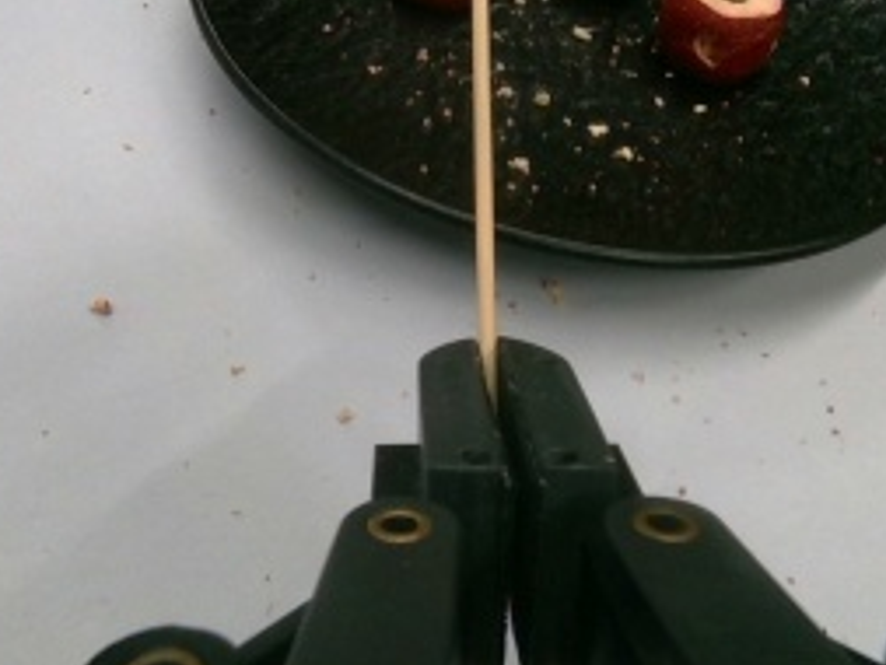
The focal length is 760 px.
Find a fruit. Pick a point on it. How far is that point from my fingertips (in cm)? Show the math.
Where the fingertips would meet: at (475, 411), depth ≈ 11.4 cm
Fruit: at (723, 15), depth ≈ 18.8 cm
Forward = object depth − fingertip depth = 18.8 − 11.4 = 7.4 cm
Right of the fingertips ≈ 6.8 cm
Down from the fingertips ≈ -9.4 cm
Straight-line distance = √(forward² + right² + down²) = √(7.4² + 6.8² + (-9.4)²) = 13.8 cm
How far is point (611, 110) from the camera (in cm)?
19.4
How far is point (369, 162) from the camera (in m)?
0.157
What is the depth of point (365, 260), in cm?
17.2
